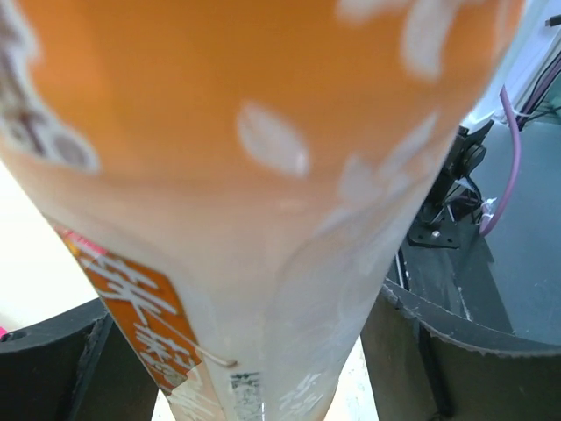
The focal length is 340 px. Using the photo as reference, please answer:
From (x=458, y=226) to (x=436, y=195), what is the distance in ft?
0.177

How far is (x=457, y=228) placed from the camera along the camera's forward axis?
47.7cm

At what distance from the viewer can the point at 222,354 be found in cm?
6.5

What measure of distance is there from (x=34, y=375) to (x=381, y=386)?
0.298ft

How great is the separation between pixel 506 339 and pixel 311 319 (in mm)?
42

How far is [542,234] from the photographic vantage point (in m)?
0.495

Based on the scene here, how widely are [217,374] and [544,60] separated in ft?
2.545

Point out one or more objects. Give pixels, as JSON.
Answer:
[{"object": "bottle", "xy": [264, 175]}]

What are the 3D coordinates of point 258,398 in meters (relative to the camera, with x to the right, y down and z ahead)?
(-0.007, 0.045, 0.082)

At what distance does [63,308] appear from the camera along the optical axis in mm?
343

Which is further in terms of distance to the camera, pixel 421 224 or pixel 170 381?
pixel 421 224

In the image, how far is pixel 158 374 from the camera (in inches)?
3.39

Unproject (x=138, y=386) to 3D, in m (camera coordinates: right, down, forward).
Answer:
(-0.045, 0.053, 0.103)

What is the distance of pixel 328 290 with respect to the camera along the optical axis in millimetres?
61

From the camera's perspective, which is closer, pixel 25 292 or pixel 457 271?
pixel 25 292

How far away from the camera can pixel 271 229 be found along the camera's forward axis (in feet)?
0.157

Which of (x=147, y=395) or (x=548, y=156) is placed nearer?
(x=147, y=395)

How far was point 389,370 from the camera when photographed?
9.8 centimetres
